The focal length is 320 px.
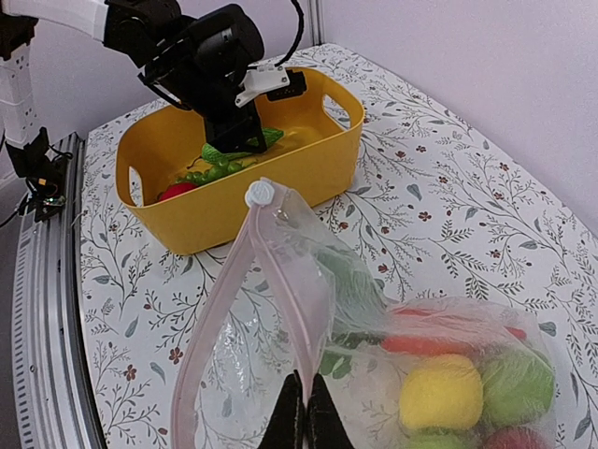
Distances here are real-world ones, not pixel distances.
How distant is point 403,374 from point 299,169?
0.769 ft

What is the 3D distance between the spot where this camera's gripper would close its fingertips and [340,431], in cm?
3.3

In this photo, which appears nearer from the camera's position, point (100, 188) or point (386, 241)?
point (386, 241)

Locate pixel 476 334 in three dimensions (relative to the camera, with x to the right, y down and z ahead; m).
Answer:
(0.173, 0.110, 0.268)

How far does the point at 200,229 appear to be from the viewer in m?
0.349

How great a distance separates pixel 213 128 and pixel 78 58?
0.527 meters

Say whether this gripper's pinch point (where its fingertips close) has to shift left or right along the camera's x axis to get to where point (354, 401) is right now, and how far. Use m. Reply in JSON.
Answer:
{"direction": "right", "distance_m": 0.048}

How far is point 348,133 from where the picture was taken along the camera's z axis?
1.102ft

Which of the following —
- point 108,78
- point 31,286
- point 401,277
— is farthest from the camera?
point 108,78

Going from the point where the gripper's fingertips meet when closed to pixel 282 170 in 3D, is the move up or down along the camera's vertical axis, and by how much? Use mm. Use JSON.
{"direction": "up", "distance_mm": 107}

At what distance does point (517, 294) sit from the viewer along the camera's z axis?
1.029 feet

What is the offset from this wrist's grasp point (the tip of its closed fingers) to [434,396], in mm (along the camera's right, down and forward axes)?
(107, 89, 124)

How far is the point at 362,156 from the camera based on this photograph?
48.2 centimetres

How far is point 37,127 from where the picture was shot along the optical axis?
1.397 ft

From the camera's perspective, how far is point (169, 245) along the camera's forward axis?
0.362 metres

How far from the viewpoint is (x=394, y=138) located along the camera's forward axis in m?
0.503

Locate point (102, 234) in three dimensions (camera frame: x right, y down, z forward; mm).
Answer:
(-312, 19, 435)

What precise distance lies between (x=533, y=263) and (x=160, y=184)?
0.545m

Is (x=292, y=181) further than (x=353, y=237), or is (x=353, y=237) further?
(x=353, y=237)

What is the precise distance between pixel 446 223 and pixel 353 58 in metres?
0.531

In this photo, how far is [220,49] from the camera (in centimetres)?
27.7

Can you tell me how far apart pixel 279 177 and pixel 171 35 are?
198 mm

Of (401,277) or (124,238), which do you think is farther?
(124,238)

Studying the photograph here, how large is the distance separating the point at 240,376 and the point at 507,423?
0.269m

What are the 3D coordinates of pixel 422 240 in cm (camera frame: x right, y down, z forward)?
(15.2, 2.3, 37.6)

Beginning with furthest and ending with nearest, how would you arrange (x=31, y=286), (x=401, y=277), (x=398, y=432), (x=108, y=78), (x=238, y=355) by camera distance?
(x=108, y=78)
(x=31, y=286)
(x=401, y=277)
(x=238, y=355)
(x=398, y=432)

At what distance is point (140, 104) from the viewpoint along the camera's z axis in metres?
0.732
